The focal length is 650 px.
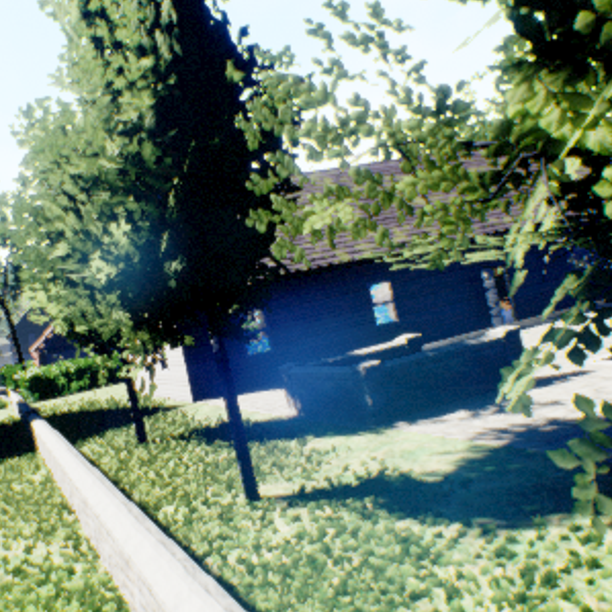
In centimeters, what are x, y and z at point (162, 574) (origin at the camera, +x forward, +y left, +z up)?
(427, 98, -181)

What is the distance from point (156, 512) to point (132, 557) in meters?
3.95

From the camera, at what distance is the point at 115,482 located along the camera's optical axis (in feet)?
35.8

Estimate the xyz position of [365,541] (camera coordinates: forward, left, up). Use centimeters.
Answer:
(648, -52, -228)

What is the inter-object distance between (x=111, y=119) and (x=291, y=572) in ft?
17.1

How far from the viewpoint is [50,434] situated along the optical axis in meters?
12.5

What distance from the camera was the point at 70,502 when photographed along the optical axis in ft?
31.5

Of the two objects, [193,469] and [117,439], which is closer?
[193,469]

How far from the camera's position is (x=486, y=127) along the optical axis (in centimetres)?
7259

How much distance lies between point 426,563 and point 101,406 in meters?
21.2

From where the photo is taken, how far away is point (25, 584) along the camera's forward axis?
668 cm

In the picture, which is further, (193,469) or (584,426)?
(193,469)

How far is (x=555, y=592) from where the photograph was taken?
16.3ft

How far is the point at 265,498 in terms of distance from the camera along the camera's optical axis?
837 cm

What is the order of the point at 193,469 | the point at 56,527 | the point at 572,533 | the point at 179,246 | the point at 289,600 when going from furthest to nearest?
the point at 193,469 > the point at 56,527 > the point at 179,246 > the point at 572,533 > the point at 289,600

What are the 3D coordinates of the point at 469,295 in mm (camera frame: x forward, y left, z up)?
(25731, -5779, 342)

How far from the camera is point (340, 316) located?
23.2 metres

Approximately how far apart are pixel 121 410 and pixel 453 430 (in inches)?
578

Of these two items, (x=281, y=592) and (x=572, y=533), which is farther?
(x=572, y=533)

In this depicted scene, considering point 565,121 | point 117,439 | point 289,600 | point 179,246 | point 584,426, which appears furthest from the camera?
point 117,439

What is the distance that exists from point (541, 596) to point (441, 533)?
4.93 feet

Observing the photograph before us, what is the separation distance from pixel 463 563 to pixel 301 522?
2.03m

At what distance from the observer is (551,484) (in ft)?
24.3
